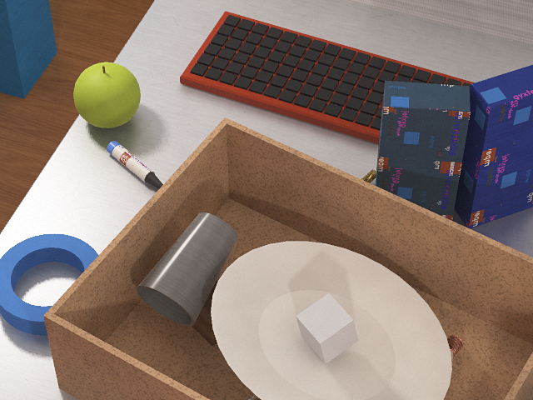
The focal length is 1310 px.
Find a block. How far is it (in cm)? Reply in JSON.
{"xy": [327, 328], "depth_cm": 119.8}
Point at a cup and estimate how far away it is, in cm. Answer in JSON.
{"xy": [189, 270], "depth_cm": 125.1}
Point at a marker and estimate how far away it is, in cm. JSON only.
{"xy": [133, 164], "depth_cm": 145.7}
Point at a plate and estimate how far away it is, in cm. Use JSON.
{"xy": [278, 349], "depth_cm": 122.2}
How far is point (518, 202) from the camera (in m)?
1.417
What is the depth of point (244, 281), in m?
1.259
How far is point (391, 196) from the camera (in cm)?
128.6
